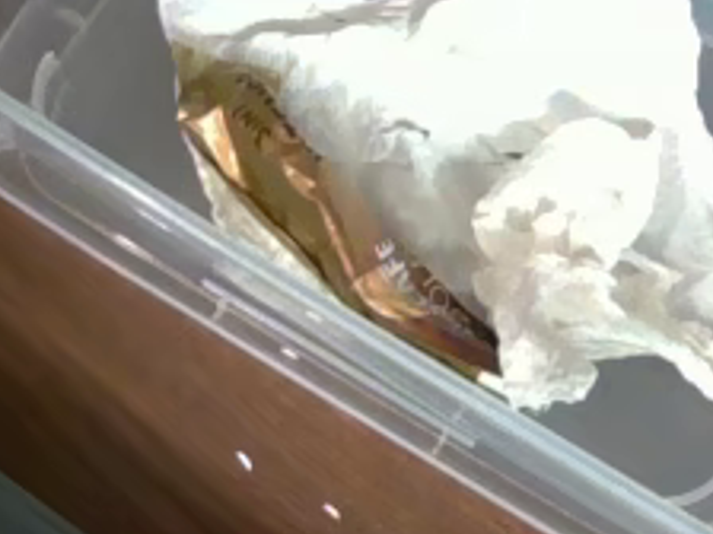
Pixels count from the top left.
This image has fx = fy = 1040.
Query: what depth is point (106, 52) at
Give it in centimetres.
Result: 38.3 centimetres
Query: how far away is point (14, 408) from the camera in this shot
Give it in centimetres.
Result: 34.4 centimetres
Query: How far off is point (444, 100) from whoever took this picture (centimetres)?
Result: 35.6 centimetres
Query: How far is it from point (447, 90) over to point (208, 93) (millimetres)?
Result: 80 millimetres
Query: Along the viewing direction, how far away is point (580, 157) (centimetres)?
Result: 33.4 centimetres
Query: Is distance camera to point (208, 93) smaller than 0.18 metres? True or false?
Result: false
